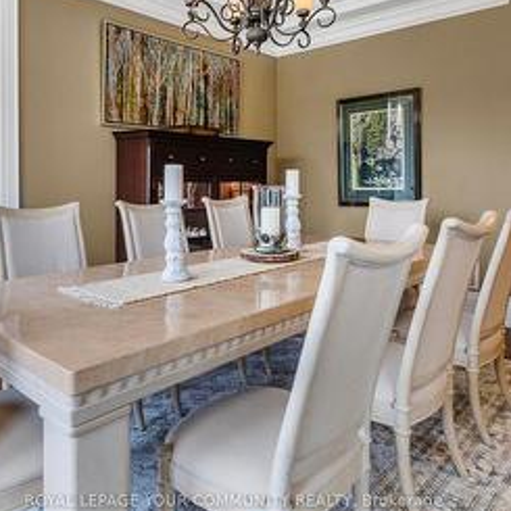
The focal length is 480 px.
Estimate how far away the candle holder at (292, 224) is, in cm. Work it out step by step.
Edges: (292, 192), (293, 250)
True size ≈ 29.0 cm
Apparent size = √((293 - 292)² + (250 - 192)²) = 58 px
Distance from the camera = focal length · true size / apparent size = 480 · 29.0 / 58 = 240.0 cm
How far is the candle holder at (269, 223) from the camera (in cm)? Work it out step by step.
Edges: (267, 184), (270, 254)
True size ≈ 31.7 cm
Apparent size = √((270 - 267)² + (254 - 184)²) = 70 px
Distance from the camera = focal length · true size / apparent size = 480 · 31.7 / 70 = 217.4 cm
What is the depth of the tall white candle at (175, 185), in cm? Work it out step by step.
Edges: (174, 163), (174, 201)
True size ≈ 13.1 cm
Apparent size = 201 - 163 = 38 px
Distance from the camera = focal length · true size / apparent size = 480 · 13.1 / 38 = 165.5 cm
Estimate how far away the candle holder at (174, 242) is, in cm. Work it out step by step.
Edges: (176, 200), (176, 283)
True size ≈ 30.3 cm
Apparent size = 283 - 200 = 83 px
Distance from the camera = focal length · true size / apparent size = 480 · 30.3 / 83 = 175.2 cm
